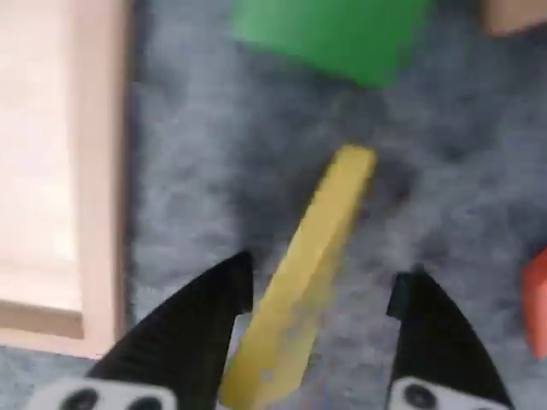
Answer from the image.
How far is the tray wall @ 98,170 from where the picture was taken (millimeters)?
I'd estimate 98 mm.
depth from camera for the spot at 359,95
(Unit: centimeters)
Estimated at 9.4 cm.
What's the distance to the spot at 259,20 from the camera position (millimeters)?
Approximately 79 mm.
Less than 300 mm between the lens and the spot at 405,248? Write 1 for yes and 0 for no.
1
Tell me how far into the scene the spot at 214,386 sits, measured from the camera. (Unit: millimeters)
It's 91 mm away.
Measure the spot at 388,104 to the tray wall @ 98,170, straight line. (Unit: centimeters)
Looks like 7.4 cm.
